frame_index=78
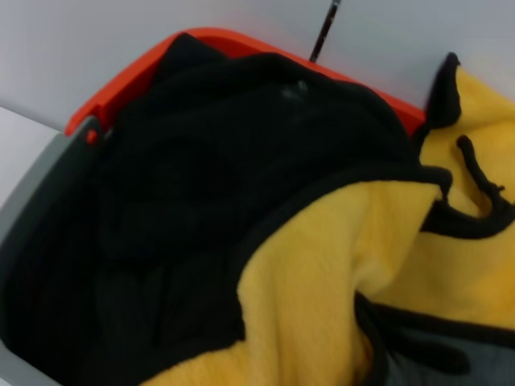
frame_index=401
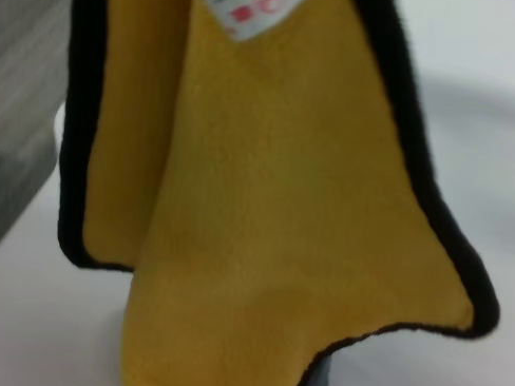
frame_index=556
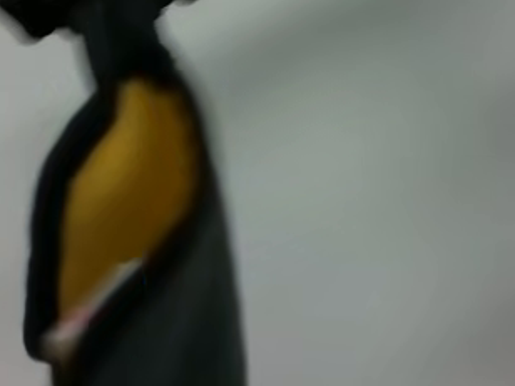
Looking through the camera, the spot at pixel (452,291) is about 46 centimeters away.
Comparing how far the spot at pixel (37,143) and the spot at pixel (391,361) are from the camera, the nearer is the spot at pixel (391,361).
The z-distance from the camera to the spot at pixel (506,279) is 46 centimeters.
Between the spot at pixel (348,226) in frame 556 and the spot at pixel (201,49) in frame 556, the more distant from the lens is the spot at pixel (201,49) in frame 556.
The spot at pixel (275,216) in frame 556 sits 51 centimeters from the camera.
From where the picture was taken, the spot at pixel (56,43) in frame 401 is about 177 centimeters away.
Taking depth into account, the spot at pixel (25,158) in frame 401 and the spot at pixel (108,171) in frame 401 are 139 centimeters apart.
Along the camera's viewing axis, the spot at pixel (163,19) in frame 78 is 33 centimeters out.
